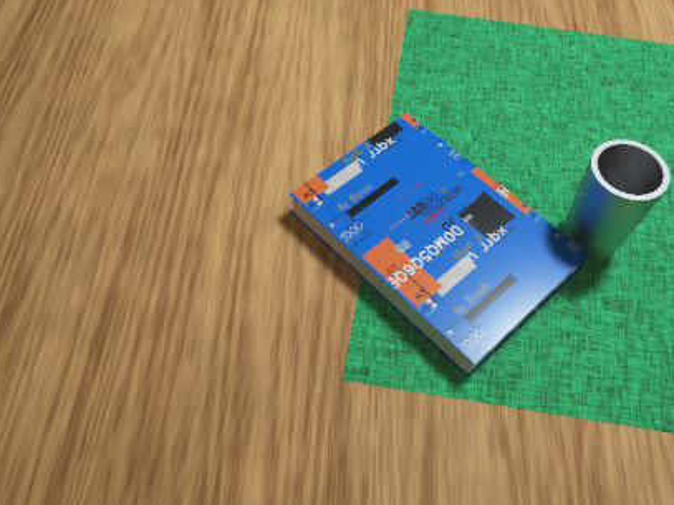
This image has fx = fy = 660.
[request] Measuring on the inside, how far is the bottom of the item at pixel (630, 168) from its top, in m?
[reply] 0.09
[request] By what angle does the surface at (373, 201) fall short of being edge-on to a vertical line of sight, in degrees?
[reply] 90
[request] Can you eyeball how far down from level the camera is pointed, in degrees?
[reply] 57
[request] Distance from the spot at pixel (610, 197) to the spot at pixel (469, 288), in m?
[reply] 0.12
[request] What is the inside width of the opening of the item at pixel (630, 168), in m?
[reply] 0.05
